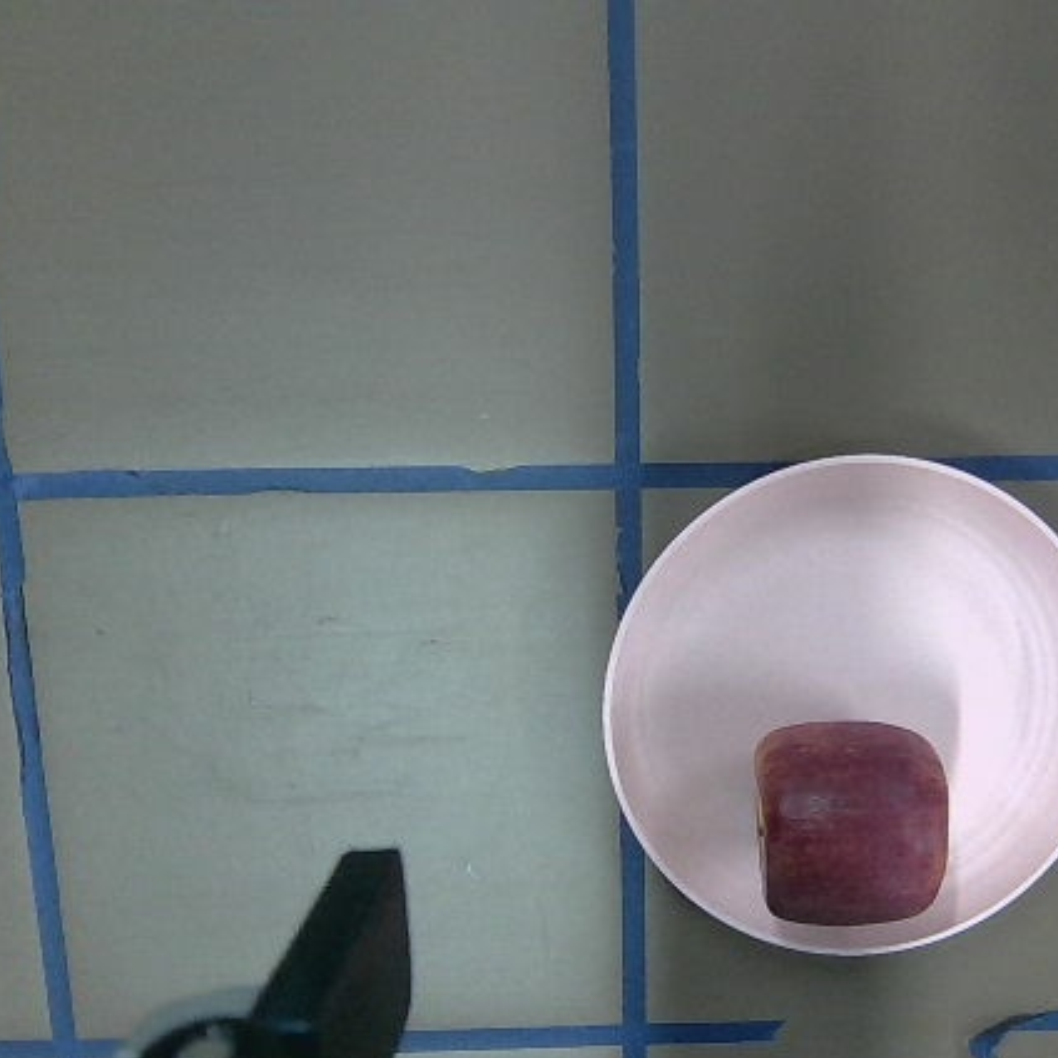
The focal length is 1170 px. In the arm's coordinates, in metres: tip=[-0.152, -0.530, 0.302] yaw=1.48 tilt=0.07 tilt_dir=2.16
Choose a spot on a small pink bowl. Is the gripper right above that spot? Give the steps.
Small pink bowl: at (852, 586)
Going straight down, the gripper lands at: (677, 574)
Offset right in the picture ~ 0.069 m
Offset up in the picture ~ -0.009 m
Picture right, in the arm's axes = (cos(yaw), sin(yaw)) = (cos(1.48), sin(1.48)) = (0.091, 0.996)
Picture up, in the arm's axes = (-sin(yaw), cos(yaw)) = (-0.996, 0.091)
Move = offset right * picture right + offset up * picture up = 0.069 * (0.091, 0.996) + (-0.009) * (-0.996, 0.091) = (0.015, 0.068) m
New position = tip + move = (-0.152, -0.530) + (0.015, 0.068) = (-0.137, -0.462) m
Distance to move = sqrt(0.015**2 + 0.068**2) = 0.070 m
Lined up (within 0.02 m)? 0.070 >= 0.02, so no
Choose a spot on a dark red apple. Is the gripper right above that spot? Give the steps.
Dark red apple: at (852, 790)
Going straight down, the gripper lands at: (677, 574)
Offset right in the picture ~ 0.057 m
Offset up in the picture ~ -0.068 m
Picture right, in the arm's axes = (cos(yaw), sin(yaw)) = (cos(1.48), sin(1.48)) = (0.091, 0.996)
Picture up, in the arm's axes = (-sin(yaw), cos(yaw)) = (-0.996, 0.091)
Move = offset right * picture right + offset up * picture up = 0.057 * (0.091, 0.996) + (-0.068) * (-0.996, 0.091) = (0.073, 0.051) m
New position = tip + move = (-0.152, -0.530) + (0.073, 0.051) = (-0.079, -0.479) m
Distance to move = sqrt(0.073**2 + 0.051**2) = 0.089 m
Lined up (within 0.02 m)? 0.089 >= 0.02, so no
